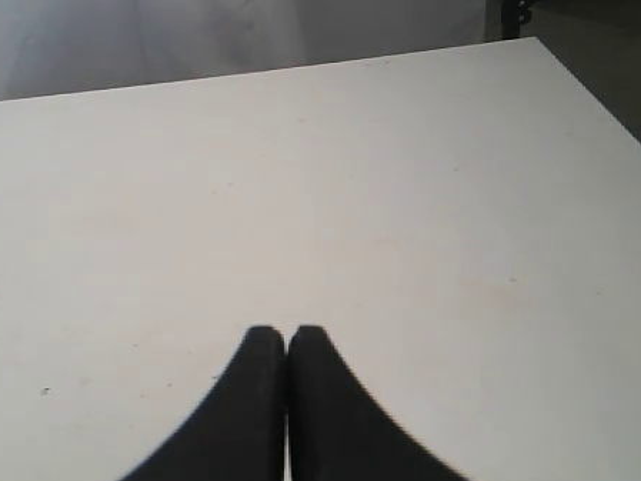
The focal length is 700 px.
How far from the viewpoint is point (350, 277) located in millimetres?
417

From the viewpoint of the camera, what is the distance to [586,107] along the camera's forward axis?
1.851 ft

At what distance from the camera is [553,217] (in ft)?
1.481

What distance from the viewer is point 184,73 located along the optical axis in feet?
2.734

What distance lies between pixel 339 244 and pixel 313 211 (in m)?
0.042

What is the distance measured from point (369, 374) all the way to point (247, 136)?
0.275 meters

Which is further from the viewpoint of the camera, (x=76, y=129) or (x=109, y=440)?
(x=76, y=129)

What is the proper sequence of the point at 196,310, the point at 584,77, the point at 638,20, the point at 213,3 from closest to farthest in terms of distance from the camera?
the point at 196,310 < the point at 213,3 < the point at 584,77 < the point at 638,20

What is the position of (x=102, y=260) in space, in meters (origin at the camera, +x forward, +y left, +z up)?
(0.446, 0.141, -0.013)

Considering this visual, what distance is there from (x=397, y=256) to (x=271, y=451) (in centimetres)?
35.4

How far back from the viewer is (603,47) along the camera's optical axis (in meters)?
2.400

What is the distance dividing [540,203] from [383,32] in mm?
471

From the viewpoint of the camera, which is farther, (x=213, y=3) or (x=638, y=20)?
(x=638, y=20)

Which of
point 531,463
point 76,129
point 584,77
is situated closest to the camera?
point 531,463

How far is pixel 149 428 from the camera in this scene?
0.337 metres

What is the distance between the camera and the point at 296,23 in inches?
32.41

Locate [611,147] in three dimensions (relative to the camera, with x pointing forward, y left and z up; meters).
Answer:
(0.513, -0.205, 0.066)

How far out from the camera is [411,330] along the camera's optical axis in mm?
380

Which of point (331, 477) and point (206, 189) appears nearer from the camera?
point (331, 477)

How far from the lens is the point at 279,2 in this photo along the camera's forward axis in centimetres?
80.1

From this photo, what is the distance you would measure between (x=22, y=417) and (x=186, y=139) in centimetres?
28.6

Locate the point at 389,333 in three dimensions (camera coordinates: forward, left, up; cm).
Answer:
(37.9, -3.6, -4.9)

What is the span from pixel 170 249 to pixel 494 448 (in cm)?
23.5
